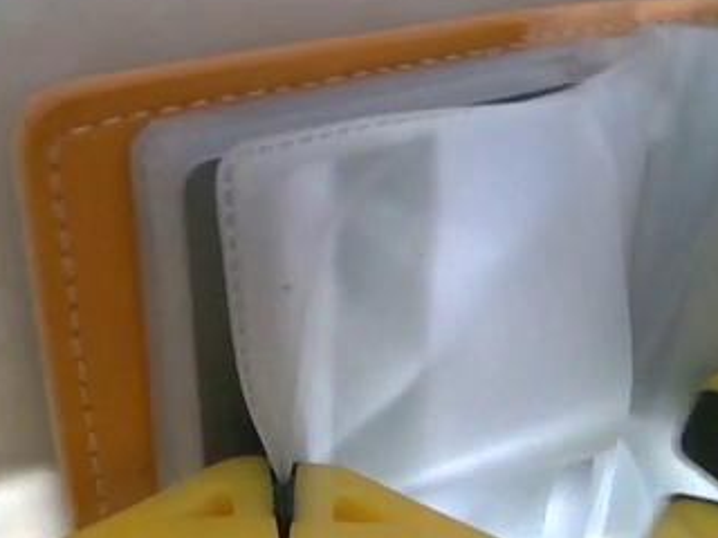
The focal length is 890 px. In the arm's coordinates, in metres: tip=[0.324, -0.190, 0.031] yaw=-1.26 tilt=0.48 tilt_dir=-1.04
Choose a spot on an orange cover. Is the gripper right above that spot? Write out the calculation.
Orange cover: at (81, 124)
Spot straight below the gripper: (249, 460)
Error right in the image ≈ -0.015 m
Error up in the image ≈ 0.042 m
Image right, in the arm's axes = (cos(yaw), sin(yaw)) = (cos(-1.26), sin(-1.26)) = (0.306, -0.952)
Image up, in the arm's axes = (-sin(yaw), cos(yaw)) = (0.952, 0.306)
Move = error right × image right + error up × image up = -0.015 × (0.306, -0.952) + 0.042 × (0.952, 0.306) = (0.035, 0.027) m
Target = tip + move = (0.324, -0.190) + (0.035, 0.027) = (0.359, -0.163) m
Distance to move = √(0.035² + 0.027²) = 0.044 m
Lined up (within 0.02 m)? 0.044 ≥ 0.02, so no
